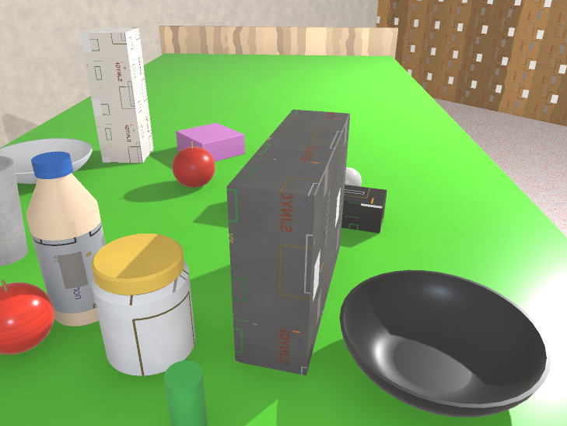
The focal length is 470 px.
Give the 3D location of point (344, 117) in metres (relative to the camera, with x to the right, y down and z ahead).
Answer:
(0.061, -0.096, 0.472)

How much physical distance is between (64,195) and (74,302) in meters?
0.101

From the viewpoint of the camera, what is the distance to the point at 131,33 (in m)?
0.732

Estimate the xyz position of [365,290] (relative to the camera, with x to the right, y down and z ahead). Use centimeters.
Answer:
(7.4, 7.0, 42.6)

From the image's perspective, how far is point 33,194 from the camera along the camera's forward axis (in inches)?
15.32

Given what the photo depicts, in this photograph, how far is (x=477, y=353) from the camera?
40.2cm

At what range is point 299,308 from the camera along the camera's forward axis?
0.352 m

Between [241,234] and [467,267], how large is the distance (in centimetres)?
30.6

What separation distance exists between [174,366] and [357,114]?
0.862 m

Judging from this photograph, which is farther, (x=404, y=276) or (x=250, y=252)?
(x=404, y=276)

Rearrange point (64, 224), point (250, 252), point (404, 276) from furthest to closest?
point (404, 276), point (64, 224), point (250, 252)

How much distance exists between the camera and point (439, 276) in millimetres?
439

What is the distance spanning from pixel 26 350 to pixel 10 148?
0.500 meters

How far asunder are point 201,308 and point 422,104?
2.953 feet

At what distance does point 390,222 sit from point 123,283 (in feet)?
1.263

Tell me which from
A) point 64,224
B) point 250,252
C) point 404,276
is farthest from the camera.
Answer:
point 404,276

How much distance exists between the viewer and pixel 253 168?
0.348m

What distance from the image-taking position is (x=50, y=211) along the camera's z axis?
1.253ft

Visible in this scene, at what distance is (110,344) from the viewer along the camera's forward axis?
0.365 metres

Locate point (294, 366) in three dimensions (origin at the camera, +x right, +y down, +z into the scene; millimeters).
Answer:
(9, 124, 380)

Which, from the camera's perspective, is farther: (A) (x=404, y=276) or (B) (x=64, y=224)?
(A) (x=404, y=276)

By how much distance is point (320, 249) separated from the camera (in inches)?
14.77

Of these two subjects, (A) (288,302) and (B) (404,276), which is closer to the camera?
(A) (288,302)
